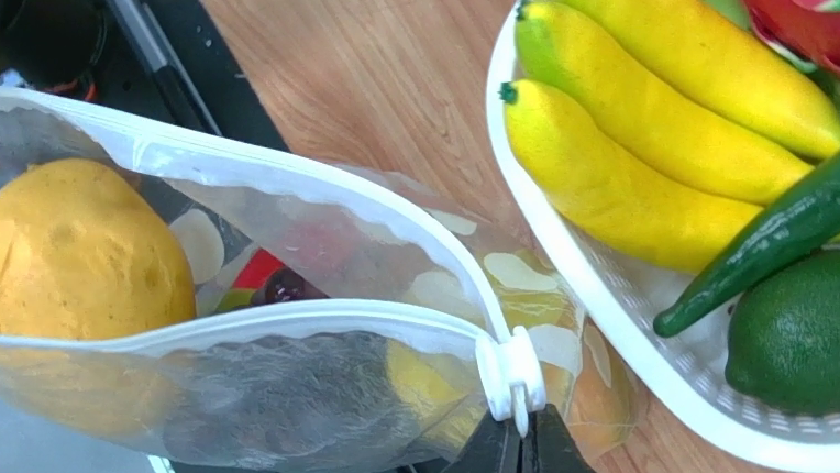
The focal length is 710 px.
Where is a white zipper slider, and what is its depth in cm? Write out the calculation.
Position in the image: (511, 373)
Endpoints: (484, 390), (542, 375)
Size in the image = √((542 − 484)² + (390 − 375)²) = 60 px
Real size ≈ 1.1 cm
Distance from the camera = focal length × real size ÷ size in the image = 710 × 1.1 ÷ 60 = 13.0 cm
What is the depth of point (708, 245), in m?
0.31
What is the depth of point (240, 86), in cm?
42.9
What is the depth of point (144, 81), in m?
0.44
